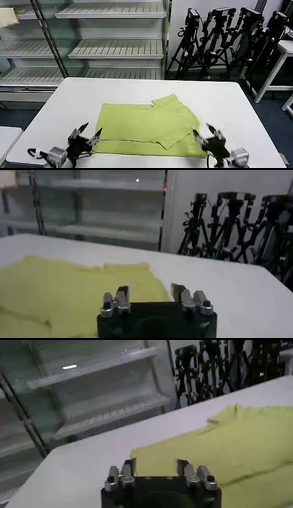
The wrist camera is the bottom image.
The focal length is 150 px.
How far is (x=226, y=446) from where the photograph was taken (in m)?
0.385

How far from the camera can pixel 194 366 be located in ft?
3.812

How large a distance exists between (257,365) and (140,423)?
1354mm

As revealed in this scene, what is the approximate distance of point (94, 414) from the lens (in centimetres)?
126.3

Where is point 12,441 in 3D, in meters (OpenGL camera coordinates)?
(-1.079, -0.123, -1.203)

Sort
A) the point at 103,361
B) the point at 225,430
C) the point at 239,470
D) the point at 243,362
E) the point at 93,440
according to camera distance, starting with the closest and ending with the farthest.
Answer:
the point at 239,470
the point at 225,430
the point at 93,440
the point at 103,361
the point at 243,362

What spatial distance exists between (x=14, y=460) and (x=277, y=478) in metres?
1.800

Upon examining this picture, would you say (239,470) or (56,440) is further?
(56,440)

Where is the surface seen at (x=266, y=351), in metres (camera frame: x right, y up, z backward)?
(1.073, 0.663, -1.346)

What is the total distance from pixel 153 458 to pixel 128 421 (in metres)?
1.116

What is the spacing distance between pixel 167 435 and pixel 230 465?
227 millimetres

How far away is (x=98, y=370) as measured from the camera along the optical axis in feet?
3.282

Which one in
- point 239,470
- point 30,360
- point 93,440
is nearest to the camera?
point 239,470

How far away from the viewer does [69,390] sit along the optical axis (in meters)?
1.325

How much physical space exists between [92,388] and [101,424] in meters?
0.447

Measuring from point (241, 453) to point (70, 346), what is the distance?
1437mm

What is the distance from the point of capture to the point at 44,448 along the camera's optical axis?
0.972m

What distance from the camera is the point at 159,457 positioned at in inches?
16.30

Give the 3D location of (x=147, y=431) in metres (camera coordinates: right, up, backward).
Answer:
(0.001, -0.020, -0.587)

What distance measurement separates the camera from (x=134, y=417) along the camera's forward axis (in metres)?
1.506

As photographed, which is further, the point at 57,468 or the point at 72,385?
the point at 72,385

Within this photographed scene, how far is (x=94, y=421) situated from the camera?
1.112 meters

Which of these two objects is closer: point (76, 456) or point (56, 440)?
point (76, 456)
